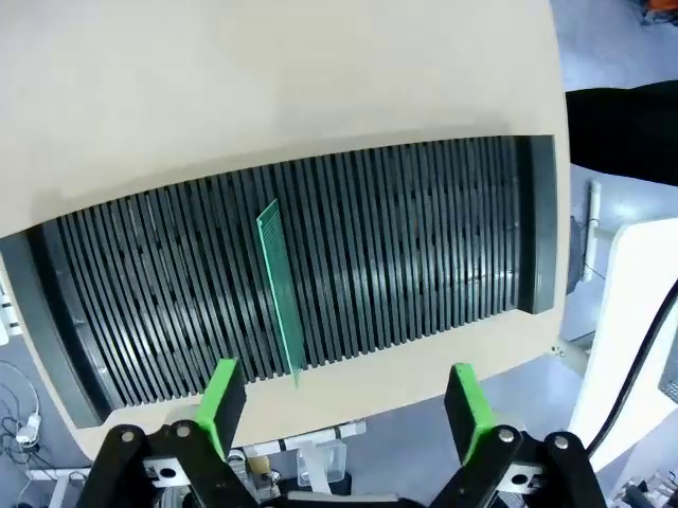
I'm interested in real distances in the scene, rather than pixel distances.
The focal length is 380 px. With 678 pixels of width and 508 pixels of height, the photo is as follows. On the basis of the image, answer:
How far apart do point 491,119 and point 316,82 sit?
0.569ft

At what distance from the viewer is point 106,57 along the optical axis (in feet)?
0.755

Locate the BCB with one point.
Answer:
(281, 287)

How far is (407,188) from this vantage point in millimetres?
304

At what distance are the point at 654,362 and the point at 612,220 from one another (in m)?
1.345

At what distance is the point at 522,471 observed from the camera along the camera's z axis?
0.086 metres

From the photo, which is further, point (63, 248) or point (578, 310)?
point (578, 310)

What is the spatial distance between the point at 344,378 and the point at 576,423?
0.496 metres

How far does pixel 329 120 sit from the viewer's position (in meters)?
0.294

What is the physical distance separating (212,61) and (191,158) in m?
0.079

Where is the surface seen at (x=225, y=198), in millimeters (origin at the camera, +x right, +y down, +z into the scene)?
(-84, -49, 271)

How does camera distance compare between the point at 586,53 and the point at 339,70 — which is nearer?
the point at 339,70

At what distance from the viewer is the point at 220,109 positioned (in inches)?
10.61

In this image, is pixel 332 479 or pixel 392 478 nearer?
pixel 332 479

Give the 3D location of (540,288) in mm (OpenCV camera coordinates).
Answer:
(204, 25, 344)

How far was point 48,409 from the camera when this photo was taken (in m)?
1.133

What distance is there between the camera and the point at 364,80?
29.2 centimetres

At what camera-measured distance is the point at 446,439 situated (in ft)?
5.700
